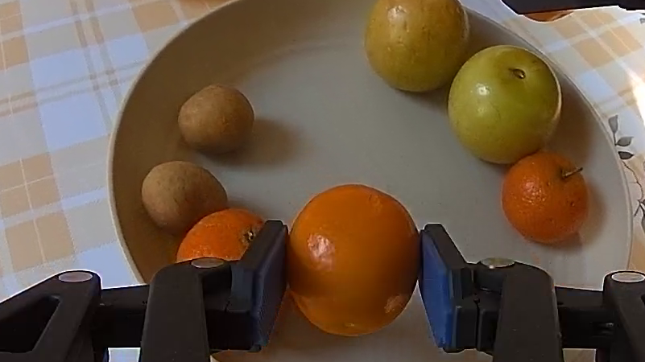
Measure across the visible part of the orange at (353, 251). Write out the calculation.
Physical size ≈ 3.8 cm
Endpoints: (353, 184), (353, 336)
Size in the image = 336 − 184 = 152 px
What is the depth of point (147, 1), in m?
0.292
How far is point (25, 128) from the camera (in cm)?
22.9
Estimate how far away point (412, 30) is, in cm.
24.6
